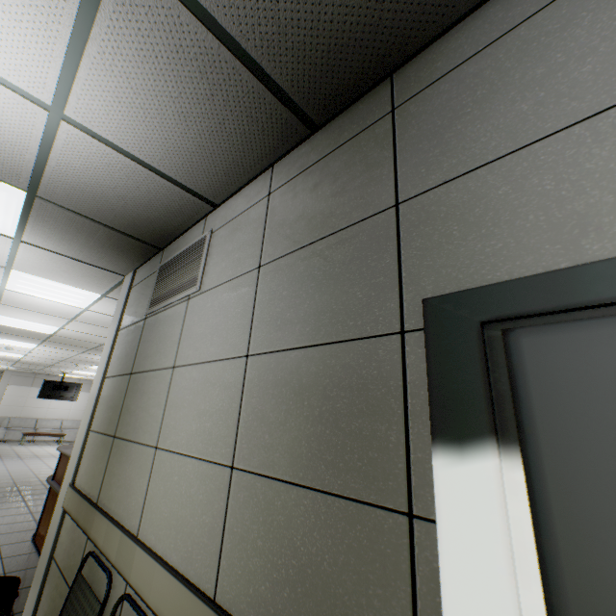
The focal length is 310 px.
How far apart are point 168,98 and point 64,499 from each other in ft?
10.5

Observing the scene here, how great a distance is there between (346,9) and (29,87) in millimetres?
1577

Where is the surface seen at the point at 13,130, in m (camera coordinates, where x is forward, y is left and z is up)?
(1.78, 1.70, 1.03)

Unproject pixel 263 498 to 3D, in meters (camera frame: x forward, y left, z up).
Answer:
(1.16, 0.17, -0.71)

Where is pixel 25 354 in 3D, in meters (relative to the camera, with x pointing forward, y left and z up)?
(10.19, 9.34, -1.54)

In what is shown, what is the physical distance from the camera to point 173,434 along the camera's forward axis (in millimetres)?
1771

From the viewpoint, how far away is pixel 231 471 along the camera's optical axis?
133cm

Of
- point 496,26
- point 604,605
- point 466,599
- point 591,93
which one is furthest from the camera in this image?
point 496,26

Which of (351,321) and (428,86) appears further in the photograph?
(428,86)

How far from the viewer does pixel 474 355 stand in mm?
778

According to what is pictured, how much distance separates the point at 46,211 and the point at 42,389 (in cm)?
1617

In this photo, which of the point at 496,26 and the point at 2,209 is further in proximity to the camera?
the point at 2,209

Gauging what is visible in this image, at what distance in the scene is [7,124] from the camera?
1748 millimetres

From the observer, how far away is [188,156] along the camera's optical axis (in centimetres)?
188

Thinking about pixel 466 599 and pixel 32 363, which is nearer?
pixel 466 599

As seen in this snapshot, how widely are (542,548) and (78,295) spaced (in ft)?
17.5

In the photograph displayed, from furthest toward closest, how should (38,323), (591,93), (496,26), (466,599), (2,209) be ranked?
(38,323) > (2,209) > (496,26) > (591,93) > (466,599)

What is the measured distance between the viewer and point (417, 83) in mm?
1253

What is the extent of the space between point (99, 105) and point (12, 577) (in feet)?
10.6

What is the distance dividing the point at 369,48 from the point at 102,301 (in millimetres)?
4739

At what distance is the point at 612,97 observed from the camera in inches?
30.0

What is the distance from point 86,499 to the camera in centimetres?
229

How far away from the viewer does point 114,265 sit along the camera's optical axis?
132 inches
